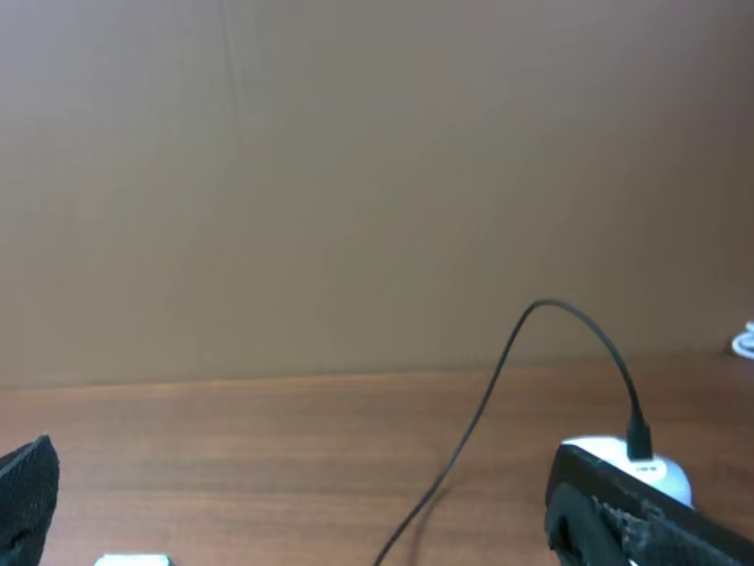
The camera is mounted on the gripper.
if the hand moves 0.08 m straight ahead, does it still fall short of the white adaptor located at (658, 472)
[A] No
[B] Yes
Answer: B
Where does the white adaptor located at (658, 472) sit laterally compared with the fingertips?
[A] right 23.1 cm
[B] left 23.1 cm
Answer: A
